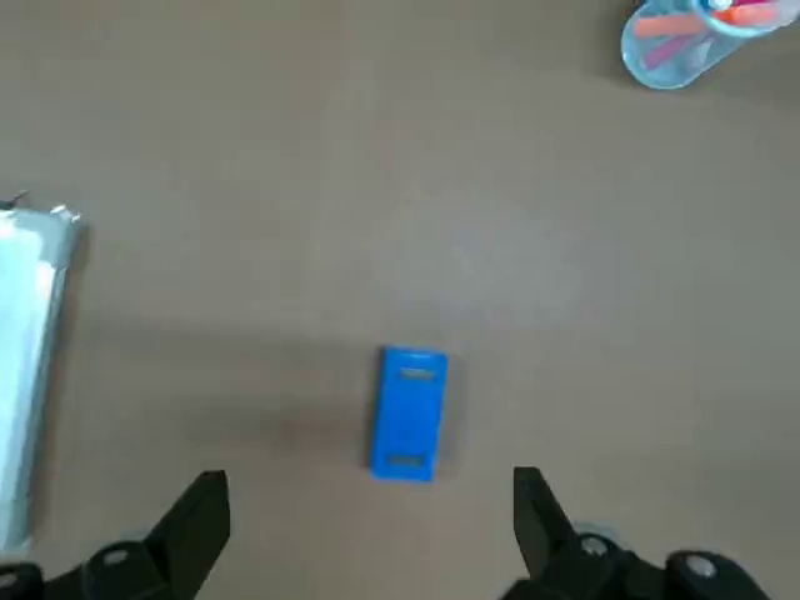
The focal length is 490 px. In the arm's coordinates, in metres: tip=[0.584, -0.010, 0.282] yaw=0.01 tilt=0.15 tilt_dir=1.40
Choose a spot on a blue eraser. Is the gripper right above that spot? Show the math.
Blue eraser: at (413, 374)
Spot straight below the gripper: (384, 378)
Gap right in the image ≈ 0.024 m
Gap up in the image ≈ 0.004 m
Image right, in the arm's axes = (cos(yaw), sin(yaw)) = (cos(0.01), sin(0.01)) = (1.000, 0.010)
Image up, in the arm's axes = (-sin(yaw), cos(yaw)) = (-0.010, 1.000)
Move = gap right · image right + gap up · image up = 0.024 · (1.000, 0.010) + 0.004 · (-0.010, 1.000) = (0.024, 0.004) m
Target = tip + move = (0.584, -0.010) + (0.024, 0.004) = (0.608, -0.006) m
Length of the move = √(0.024² + 0.004²) = 0.024 m
Lined up (within 0.02 m)? 0.024 ≥ 0.02, so no
